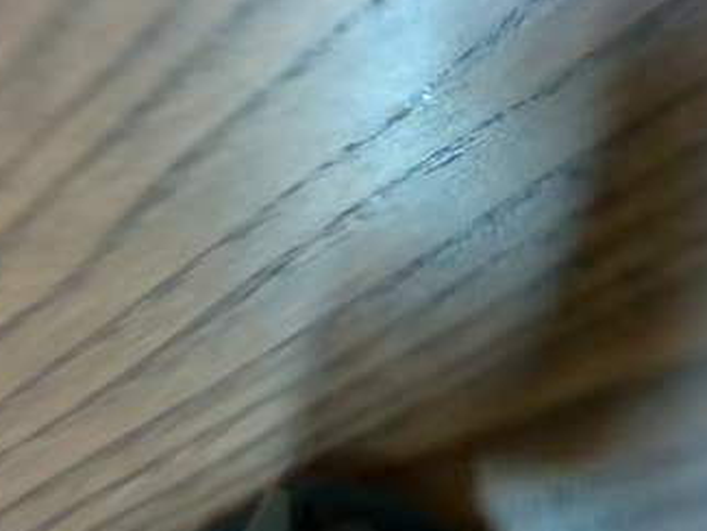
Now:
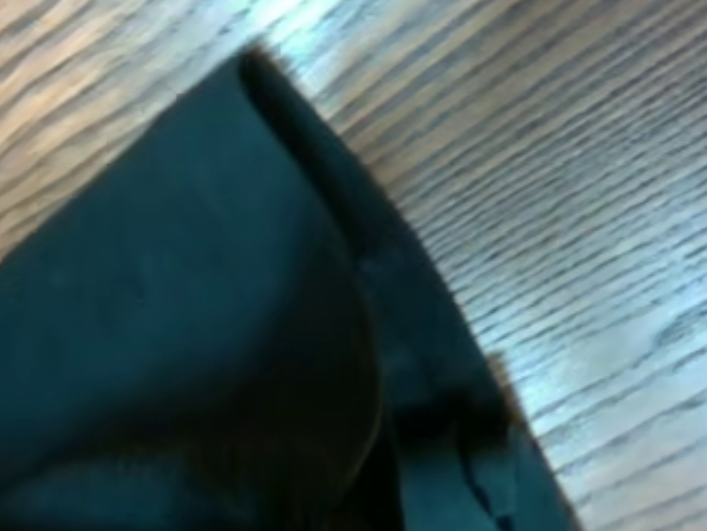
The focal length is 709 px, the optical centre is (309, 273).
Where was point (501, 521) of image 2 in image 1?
out of view
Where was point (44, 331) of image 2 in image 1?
out of view
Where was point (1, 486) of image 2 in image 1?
out of view
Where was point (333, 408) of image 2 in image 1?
out of view
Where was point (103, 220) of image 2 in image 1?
out of view
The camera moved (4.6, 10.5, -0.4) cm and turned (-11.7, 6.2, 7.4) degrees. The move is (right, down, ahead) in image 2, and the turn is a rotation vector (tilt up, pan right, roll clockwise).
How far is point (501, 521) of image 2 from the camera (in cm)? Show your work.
Same point in image 1: out of view, so can't triangulate
Depth ≈ 16.9 cm
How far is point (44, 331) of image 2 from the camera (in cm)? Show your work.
Same point in image 1: out of view, so can't triangulate
Depth ≈ 16.7 cm
